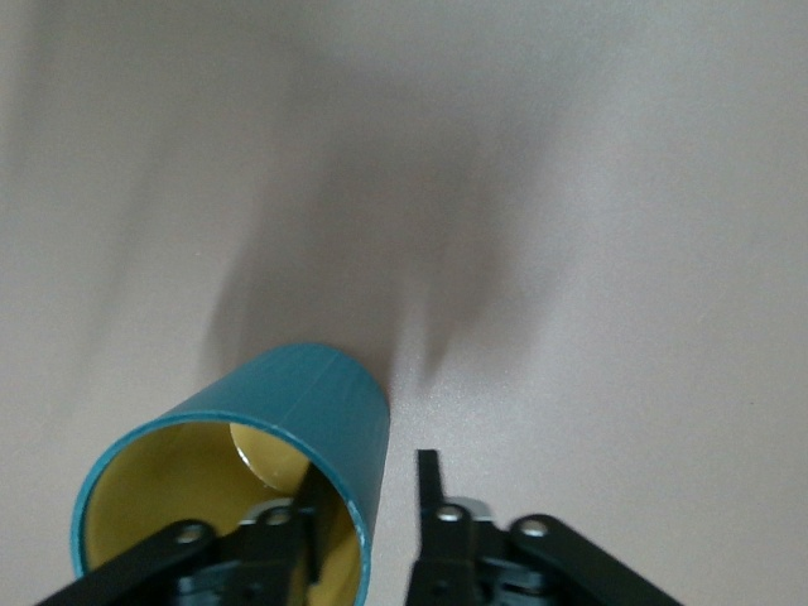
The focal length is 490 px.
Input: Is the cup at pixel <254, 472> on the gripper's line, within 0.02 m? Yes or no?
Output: no
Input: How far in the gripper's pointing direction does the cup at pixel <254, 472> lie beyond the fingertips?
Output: about 45 mm
